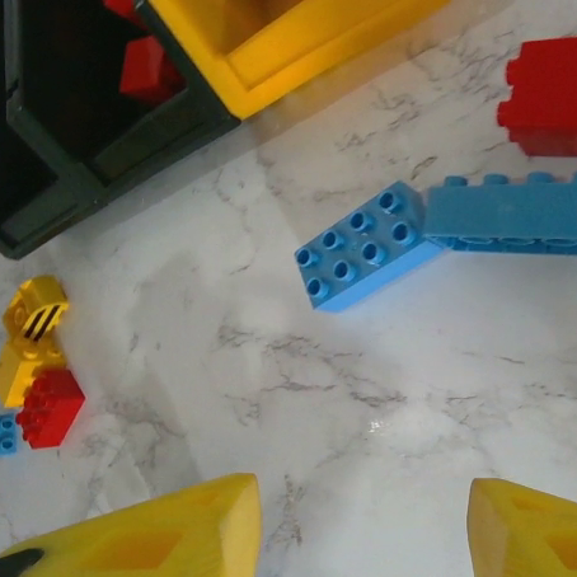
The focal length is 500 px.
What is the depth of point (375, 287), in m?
0.232
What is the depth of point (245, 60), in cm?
23.7
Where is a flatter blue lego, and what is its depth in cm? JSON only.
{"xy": [378, 242], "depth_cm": 21.6}
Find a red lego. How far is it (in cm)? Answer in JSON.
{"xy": [572, 107], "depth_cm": 16.7}
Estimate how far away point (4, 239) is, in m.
0.362
